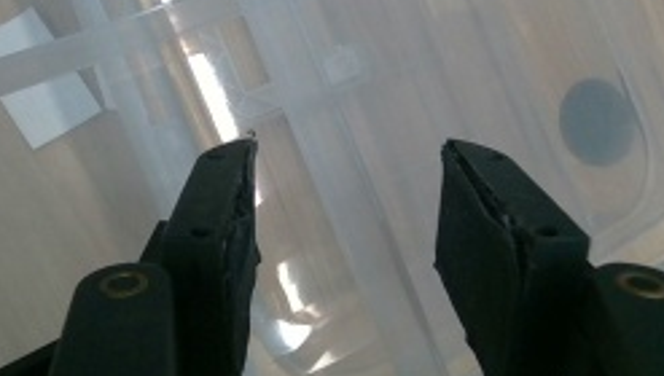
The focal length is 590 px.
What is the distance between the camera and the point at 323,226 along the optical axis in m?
0.272

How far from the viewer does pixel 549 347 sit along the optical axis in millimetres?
80

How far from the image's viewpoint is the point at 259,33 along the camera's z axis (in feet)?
0.874

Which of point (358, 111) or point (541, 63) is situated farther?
point (541, 63)

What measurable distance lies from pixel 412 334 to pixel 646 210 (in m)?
0.156

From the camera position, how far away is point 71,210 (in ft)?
0.776

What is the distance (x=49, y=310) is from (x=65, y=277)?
1.4 cm

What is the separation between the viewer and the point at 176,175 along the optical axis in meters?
0.251

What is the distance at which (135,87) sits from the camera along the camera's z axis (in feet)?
0.810

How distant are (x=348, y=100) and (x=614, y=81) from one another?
0.527ft

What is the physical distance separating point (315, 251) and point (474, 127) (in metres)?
0.105

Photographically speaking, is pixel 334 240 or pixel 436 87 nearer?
pixel 334 240

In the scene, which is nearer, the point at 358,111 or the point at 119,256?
the point at 119,256

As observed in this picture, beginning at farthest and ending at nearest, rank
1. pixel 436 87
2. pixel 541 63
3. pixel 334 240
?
pixel 541 63, pixel 436 87, pixel 334 240

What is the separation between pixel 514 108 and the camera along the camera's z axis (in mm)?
310

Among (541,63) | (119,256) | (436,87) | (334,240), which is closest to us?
(119,256)

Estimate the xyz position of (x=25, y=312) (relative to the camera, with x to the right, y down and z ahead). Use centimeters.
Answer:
(-12.3, 5.0, 23.0)

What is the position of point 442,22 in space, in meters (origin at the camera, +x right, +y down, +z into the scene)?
(0.056, -0.085, 0.298)

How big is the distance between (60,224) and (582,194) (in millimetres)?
260

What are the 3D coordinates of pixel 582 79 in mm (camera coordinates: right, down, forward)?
(137, -60, 325)

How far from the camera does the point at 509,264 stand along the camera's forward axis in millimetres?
80

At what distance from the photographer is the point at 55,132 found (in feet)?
0.772

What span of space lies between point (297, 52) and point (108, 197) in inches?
4.24
